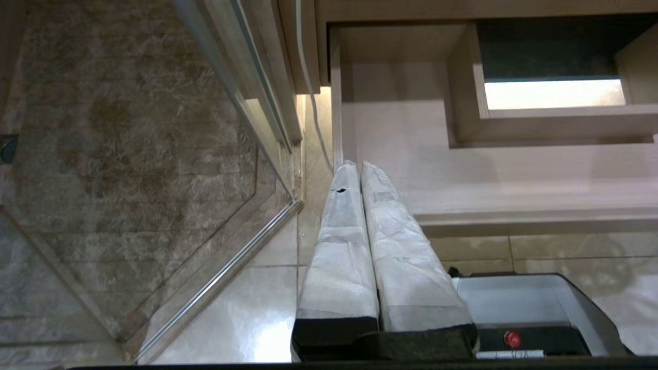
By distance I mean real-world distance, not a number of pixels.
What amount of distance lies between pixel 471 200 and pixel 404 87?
0.901 feet

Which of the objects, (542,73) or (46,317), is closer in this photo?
(542,73)

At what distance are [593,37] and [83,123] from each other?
1.36 m

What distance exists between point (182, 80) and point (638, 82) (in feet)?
3.69

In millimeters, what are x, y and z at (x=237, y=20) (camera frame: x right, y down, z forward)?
(-107, -216, 412)

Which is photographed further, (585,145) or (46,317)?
(46,317)

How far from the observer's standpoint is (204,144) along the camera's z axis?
93.6 centimetres

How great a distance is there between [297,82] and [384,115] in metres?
0.20

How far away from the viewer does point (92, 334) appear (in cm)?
80.9

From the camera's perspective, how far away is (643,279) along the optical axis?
0.84 m

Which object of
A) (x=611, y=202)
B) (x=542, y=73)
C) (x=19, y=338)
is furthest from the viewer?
(x=19, y=338)

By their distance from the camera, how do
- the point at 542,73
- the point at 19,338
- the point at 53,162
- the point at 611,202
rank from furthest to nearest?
the point at 53,162 > the point at 19,338 > the point at 542,73 > the point at 611,202

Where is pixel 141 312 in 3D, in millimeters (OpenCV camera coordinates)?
(-457, 299, 830)

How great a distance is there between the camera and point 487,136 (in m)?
0.64

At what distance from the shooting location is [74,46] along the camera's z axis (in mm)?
1028

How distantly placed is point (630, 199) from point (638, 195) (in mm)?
18

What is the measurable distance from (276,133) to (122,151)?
0.51 meters

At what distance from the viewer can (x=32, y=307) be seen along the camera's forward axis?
0.84 meters

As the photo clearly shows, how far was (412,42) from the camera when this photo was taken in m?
0.65

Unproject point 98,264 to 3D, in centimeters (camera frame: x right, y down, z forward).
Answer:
(-58.2, 18.6, 85.9)

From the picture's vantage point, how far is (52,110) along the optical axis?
977 mm

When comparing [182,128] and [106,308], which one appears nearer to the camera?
[106,308]

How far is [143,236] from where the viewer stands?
86.6 cm
